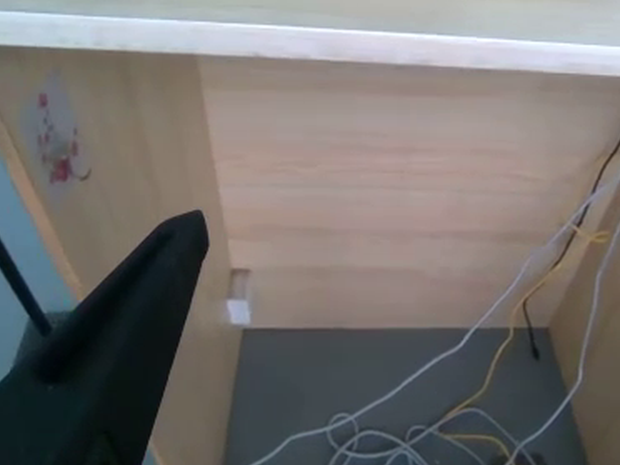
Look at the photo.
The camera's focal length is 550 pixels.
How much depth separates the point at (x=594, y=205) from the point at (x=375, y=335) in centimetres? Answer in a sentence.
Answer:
The camera's distance to the point at (x=375, y=335) is greater than its distance to the point at (x=594, y=205) by 26 cm.
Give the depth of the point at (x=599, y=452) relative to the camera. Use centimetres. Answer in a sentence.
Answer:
From the lens, the point at (x=599, y=452) is about 100 cm away.
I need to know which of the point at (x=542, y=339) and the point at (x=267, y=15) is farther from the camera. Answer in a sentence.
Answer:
Of the point at (x=542, y=339) and the point at (x=267, y=15), the more distant from the viewpoint is the point at (x=542, y=339).
